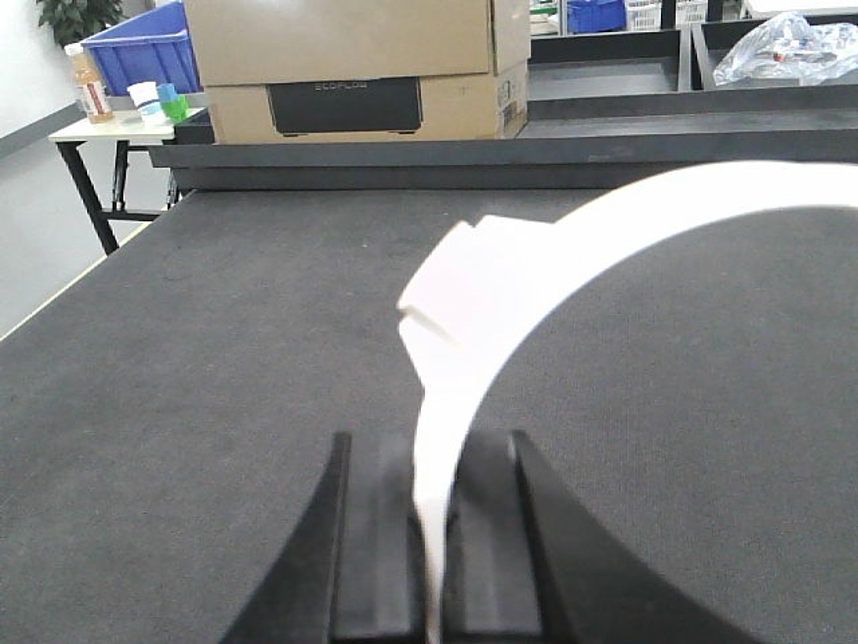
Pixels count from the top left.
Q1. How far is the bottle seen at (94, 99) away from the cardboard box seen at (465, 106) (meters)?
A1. 1.19 meters

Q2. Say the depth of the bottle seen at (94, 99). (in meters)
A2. 1.68 meters

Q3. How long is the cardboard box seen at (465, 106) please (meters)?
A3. 0.49 meters

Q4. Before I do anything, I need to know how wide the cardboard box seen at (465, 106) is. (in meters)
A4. 0.08 meters

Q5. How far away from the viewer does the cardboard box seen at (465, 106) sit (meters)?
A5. 0.93 meters

